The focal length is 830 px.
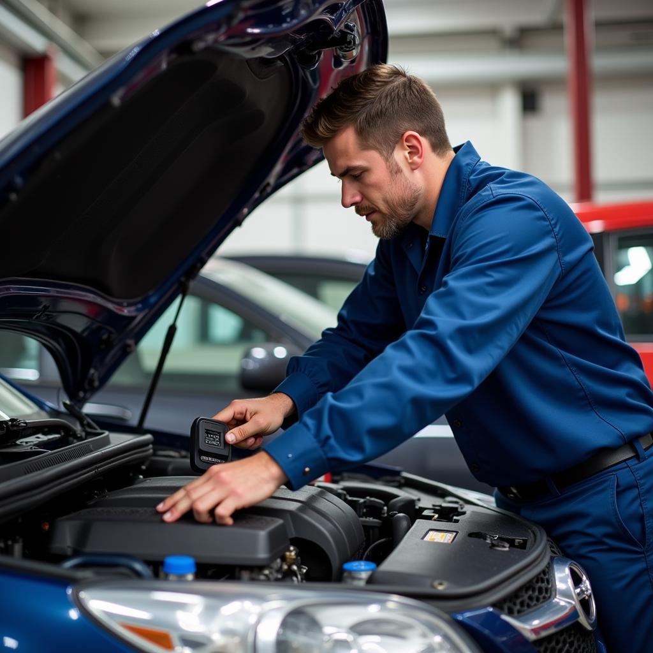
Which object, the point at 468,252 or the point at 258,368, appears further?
the point at 258,368

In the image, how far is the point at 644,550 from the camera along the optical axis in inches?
66.3

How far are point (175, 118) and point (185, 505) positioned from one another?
0.84 m

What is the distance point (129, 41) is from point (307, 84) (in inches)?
474

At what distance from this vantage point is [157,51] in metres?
1.30

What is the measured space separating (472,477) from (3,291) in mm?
1623

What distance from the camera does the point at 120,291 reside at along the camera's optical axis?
2266 millimetres

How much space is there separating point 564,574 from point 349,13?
1207 mm

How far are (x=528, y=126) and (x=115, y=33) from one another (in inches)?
262

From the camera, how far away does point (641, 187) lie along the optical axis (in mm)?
13086

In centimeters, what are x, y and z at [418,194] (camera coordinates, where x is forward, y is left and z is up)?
(186, -21, 29)

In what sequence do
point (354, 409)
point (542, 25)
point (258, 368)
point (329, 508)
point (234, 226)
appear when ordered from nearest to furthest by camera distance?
point (354, 409)
point (329, 508)
point (234, 226)
point (258, 368)
point (542, 25)

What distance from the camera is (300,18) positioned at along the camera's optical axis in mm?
1480

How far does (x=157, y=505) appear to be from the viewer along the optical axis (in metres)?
1.60

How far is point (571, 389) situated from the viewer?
172 centimetres

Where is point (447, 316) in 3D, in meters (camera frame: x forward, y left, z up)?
(1.50, -0.22, 0.02)

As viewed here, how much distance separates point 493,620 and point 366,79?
1.17m

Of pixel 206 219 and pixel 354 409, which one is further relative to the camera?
pixel 206 219

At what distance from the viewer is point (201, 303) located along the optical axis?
3922 mm

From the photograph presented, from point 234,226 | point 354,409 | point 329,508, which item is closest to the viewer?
point 354,409

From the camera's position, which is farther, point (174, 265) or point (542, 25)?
point (542, 25)

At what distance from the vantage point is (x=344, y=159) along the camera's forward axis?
1824 mm

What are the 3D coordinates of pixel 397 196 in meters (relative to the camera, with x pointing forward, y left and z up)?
(1.84, -0.16, 0.29)
